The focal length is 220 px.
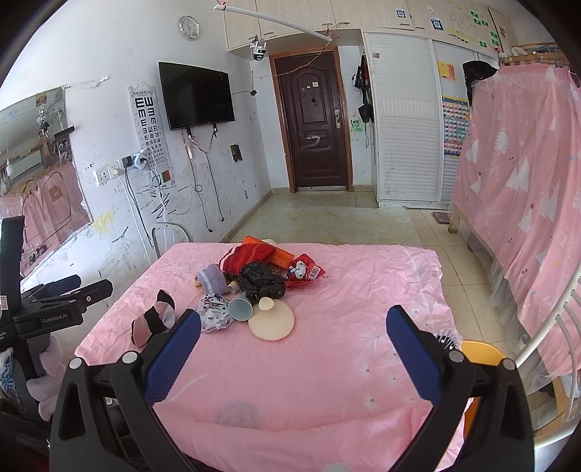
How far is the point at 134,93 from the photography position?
860 millimetres

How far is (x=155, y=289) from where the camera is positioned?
0.38 metres

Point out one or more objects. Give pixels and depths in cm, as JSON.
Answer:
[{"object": "cream disc", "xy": [271, 321], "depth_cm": 28.2}, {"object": "black bag", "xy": [263, 281], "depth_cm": 30.3}]

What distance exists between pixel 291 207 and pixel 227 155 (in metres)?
1.00

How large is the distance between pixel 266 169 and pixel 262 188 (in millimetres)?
337

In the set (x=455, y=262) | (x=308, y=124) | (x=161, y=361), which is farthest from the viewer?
(x=308, y=124)

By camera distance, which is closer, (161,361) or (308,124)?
(161,361)

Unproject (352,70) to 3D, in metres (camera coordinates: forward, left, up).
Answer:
(2.035, -0.762, 2.201)

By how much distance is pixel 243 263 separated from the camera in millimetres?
328

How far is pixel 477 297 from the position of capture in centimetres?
105.7

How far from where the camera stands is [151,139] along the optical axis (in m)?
1.09

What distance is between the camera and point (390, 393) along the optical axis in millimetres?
174

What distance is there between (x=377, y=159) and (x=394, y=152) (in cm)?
21.3

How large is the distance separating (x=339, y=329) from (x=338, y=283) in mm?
89

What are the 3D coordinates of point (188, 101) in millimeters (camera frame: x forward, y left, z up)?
(1293, 781, 1116)

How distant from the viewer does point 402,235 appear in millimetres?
1828

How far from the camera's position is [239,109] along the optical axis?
2142 mm

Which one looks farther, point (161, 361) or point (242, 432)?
point (242, 432)
